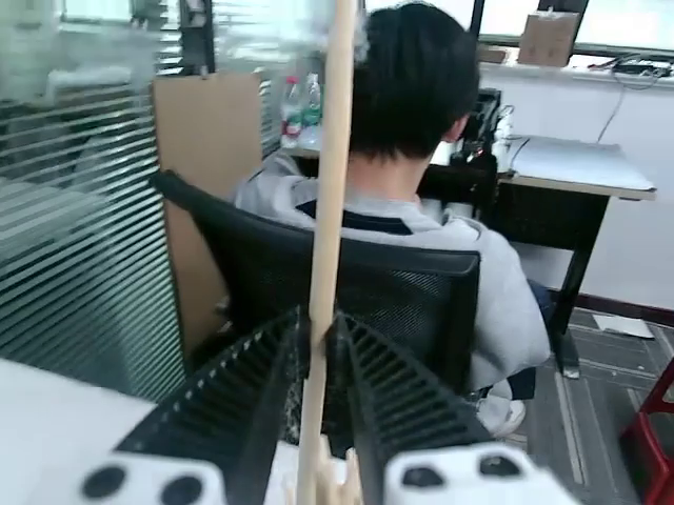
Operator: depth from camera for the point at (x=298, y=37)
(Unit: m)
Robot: Approx. 1.450 m
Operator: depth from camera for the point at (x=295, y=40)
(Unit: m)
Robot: Approx. 1.433 m
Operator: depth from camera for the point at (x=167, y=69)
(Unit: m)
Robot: Approx. 0.921 m
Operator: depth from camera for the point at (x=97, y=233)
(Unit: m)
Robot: Approx. 0.819 m
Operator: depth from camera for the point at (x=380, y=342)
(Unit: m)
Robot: Approx. 0.111 m
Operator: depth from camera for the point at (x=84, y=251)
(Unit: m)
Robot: Approx. 0.802 m
